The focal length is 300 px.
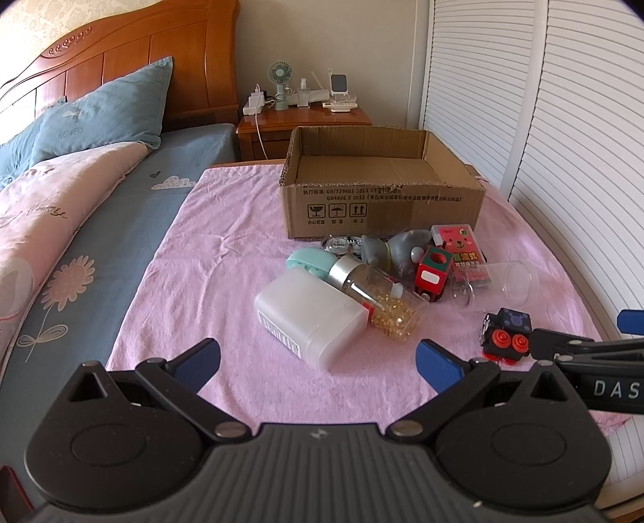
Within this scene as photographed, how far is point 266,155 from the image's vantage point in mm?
988

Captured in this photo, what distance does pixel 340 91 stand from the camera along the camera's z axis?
1007mm

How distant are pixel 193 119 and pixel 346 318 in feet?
3.744

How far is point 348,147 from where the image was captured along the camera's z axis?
52.0 centimetres

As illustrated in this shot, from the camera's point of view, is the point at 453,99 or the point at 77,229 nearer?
the point at 77,229

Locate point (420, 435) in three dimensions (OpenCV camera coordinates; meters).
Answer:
(0.022, 0.035, 0.055)

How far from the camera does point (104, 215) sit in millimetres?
589

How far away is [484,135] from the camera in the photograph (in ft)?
2.580

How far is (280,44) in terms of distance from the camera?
101.2 cm

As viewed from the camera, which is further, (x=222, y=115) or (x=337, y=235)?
(x=222, y=115)

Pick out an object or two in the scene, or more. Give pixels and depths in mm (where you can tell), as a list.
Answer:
- pink pen case (460, 247): 325 mm
- open empty cardboard box (382, 196): 327 mm
- white plastic container (310, 315): 236 mm
- red toy train (432, 274): 267 mm
- nightstand (302, 120)
- pink cloth (226, 258): 346 mm

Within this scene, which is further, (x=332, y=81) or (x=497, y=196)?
(x=332, y=81)

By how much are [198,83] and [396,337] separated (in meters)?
1.180

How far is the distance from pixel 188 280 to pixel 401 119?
135.1 cm

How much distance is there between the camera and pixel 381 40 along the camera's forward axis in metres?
1.025

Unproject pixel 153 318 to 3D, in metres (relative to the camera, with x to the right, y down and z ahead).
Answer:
(-0.177, 0.051, 0.283)

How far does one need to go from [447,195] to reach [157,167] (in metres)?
0.795

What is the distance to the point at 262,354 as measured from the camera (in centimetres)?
25.6
